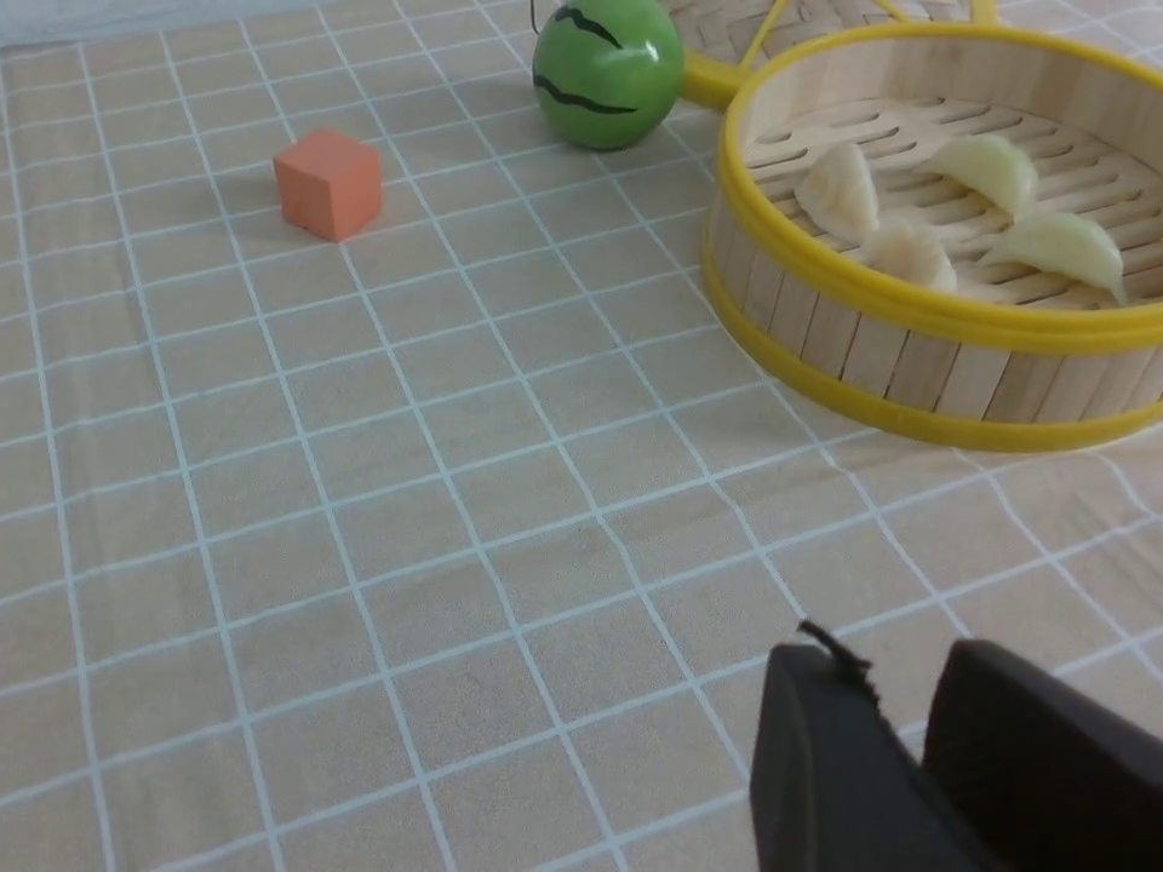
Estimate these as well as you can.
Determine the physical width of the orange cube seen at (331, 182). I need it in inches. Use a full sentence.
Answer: The orange cube seen at (331, 182) measures 1.9 in across.
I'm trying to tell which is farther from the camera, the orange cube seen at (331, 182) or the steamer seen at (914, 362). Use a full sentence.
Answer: Measured from the camera, the farther of the orange cube seen at (331, 182) and the steamer seen at (914, 362) is the orange cube.
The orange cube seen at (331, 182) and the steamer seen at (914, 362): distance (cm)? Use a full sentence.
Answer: From the orange cube seen at (331, 182) to the steamer seen at (914, 362) it is 26.2 cm.
